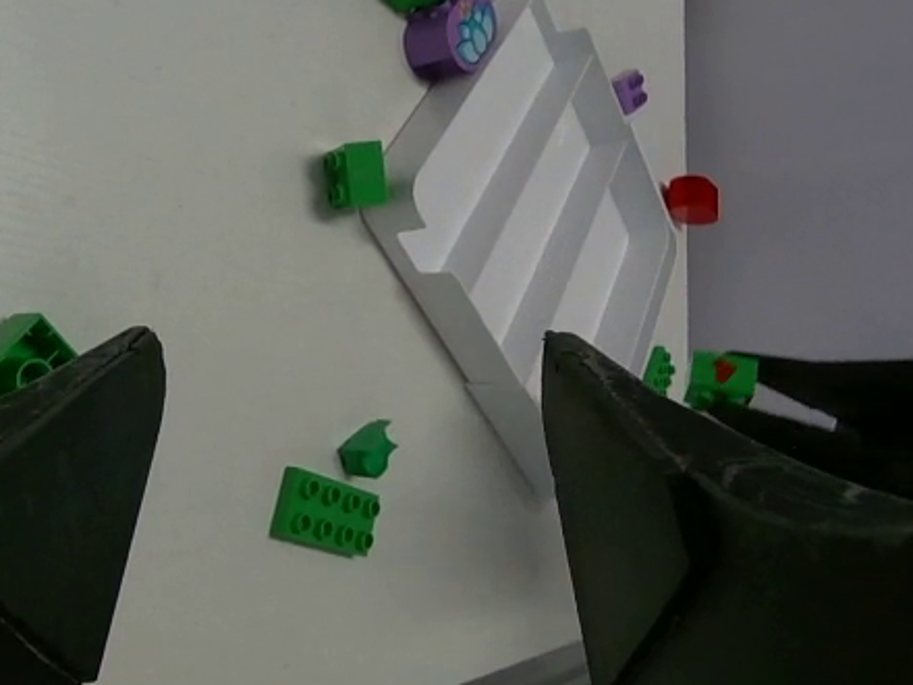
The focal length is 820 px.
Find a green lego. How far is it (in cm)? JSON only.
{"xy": [322, 513], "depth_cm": 39.4}
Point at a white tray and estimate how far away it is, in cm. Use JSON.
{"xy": [488, 165], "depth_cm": 54.3}
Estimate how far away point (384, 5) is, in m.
0.47
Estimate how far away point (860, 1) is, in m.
0.85
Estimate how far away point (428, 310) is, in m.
0.47
